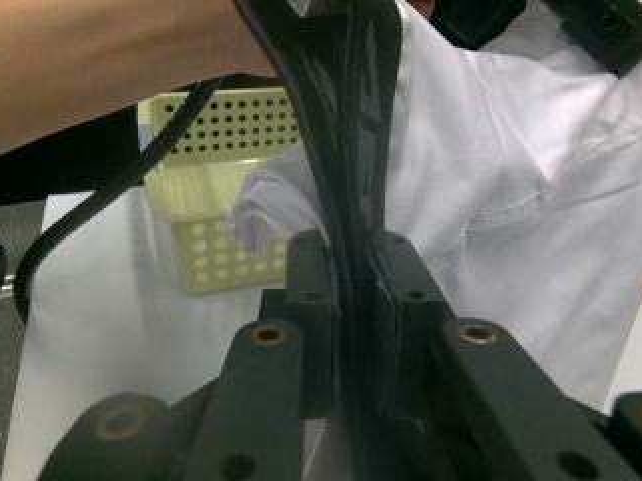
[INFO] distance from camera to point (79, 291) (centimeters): 33
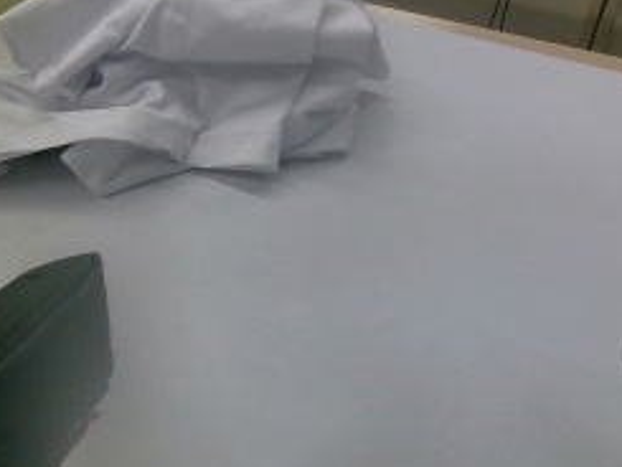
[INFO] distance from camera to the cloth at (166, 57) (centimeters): 24
